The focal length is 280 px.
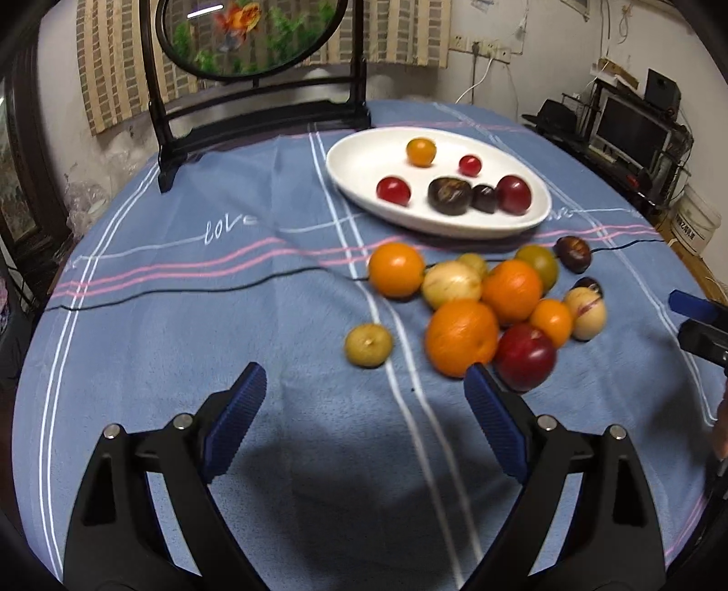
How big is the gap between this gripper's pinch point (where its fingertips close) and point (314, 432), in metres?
0.048

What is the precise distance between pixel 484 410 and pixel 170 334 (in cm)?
20.0

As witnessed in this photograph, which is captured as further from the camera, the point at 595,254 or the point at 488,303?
the point at 595,254

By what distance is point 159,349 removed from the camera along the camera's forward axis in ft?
0.516

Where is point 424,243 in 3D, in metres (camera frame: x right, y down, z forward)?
(0.051, -0.037, 0.229)

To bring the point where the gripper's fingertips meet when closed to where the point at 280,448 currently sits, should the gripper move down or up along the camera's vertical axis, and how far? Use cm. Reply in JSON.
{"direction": "down", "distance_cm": 4.9}

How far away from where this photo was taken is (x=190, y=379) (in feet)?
0.480

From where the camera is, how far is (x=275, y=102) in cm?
85.7

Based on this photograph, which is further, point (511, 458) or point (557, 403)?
point (557, 403)

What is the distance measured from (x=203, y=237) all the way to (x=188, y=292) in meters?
0.071

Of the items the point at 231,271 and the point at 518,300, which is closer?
the point at 518,300

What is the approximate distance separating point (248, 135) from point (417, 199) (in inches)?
12.43

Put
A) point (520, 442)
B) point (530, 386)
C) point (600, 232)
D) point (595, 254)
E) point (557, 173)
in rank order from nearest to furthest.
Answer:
point (520, 442), point (530, 386), point (595, 254), point (600, 232), point (557, 173)

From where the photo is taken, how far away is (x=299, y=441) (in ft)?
0.419

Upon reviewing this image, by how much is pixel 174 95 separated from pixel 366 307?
1106 millimetres

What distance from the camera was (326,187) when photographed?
0.285 metres

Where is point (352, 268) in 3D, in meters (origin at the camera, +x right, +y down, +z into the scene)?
(-0.009, -0.015, 0.214)

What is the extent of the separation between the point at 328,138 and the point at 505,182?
0.296m

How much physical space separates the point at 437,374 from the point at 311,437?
0.080 metres

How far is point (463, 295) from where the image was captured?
16.2cm

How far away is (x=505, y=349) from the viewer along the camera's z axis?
0.140 metres

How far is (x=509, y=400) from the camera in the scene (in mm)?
81

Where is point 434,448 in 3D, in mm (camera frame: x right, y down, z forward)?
(37, 84, 126)

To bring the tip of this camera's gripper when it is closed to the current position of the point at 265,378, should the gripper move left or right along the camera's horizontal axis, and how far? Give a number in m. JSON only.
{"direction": "left", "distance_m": 0.042}

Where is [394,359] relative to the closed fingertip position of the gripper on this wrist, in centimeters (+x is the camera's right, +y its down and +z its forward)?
(1.9, 0.8, 3.3)

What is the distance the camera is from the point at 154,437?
0.187 ft

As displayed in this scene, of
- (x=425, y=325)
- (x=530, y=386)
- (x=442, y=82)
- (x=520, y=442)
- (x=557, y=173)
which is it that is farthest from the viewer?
(x=442, y=82)
